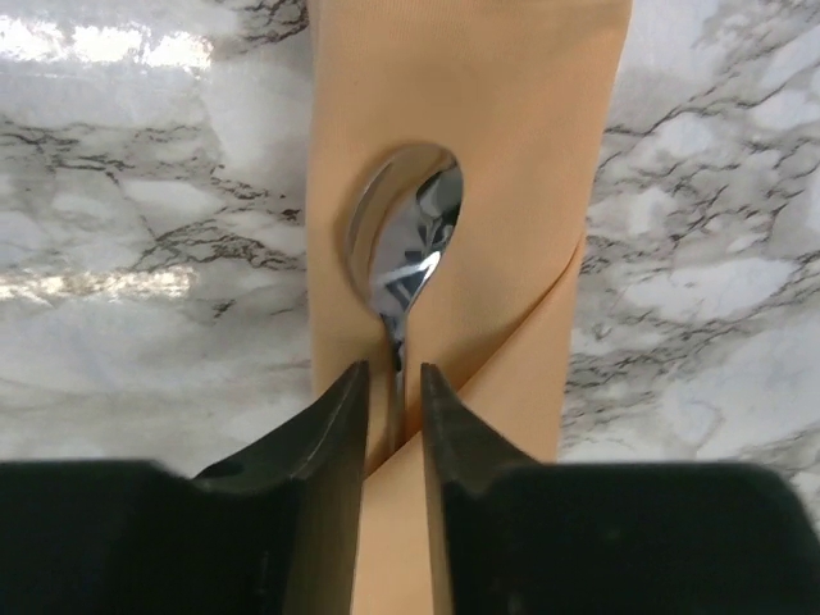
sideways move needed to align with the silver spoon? 0.4 centimeters to the right
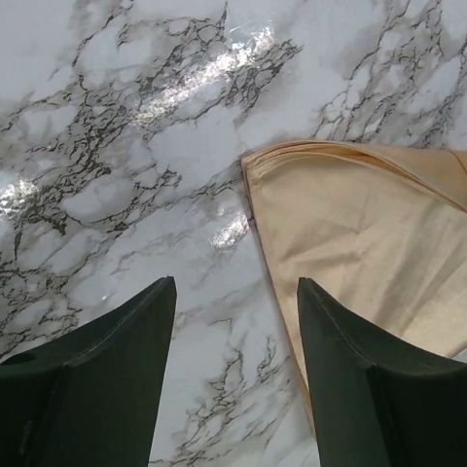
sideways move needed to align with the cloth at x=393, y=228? 12.6 centimeters to the right
